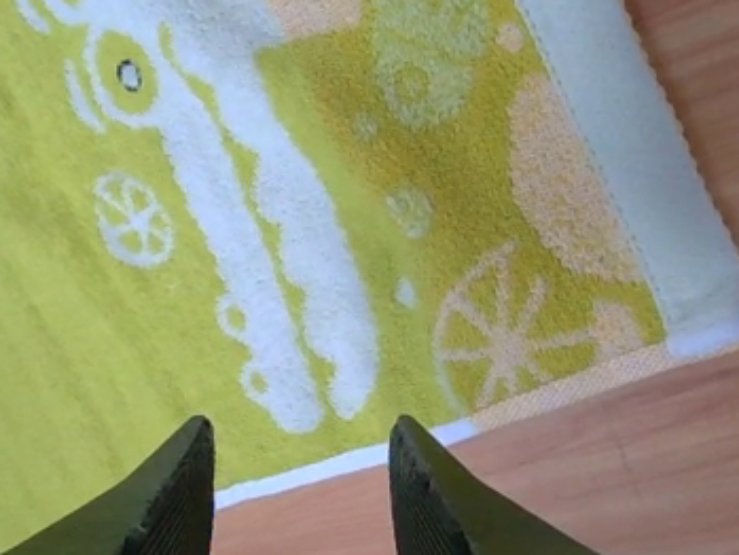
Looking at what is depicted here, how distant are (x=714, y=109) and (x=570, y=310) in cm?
5.6

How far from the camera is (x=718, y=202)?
18.5 centimetres

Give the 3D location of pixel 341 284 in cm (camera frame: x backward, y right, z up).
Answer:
(-23.5, -0.8, -0.2)

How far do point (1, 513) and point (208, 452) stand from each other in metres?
0.266

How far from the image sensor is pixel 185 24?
23.2 centimetres

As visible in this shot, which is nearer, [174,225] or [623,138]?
[623,138]

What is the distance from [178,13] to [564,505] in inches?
6.82

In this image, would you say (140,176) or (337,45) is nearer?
(337,45)

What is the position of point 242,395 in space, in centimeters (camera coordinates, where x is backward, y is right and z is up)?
(-26.4, -4.2, -3.8)

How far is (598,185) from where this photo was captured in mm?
196

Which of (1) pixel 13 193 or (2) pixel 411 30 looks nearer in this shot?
(2) pixel 411 30

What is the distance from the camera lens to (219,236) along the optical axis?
24.9 centimetres

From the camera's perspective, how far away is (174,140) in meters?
0.246

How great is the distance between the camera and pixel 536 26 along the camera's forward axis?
192 mm

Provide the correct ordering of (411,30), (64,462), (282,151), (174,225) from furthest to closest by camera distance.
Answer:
(64,462) → (174,225) → (282,151) → (411,30)

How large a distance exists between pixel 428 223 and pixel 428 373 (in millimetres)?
43

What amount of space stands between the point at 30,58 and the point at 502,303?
0.171 m

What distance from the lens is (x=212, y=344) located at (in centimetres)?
26.3

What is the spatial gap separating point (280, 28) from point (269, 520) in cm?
15.9

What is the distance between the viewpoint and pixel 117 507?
0.097 m

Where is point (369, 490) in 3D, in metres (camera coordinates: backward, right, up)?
(-0.252, 0.000, -0.066)

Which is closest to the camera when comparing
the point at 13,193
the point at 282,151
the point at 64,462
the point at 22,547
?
the point at 22,547

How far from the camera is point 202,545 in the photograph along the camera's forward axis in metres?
0.126
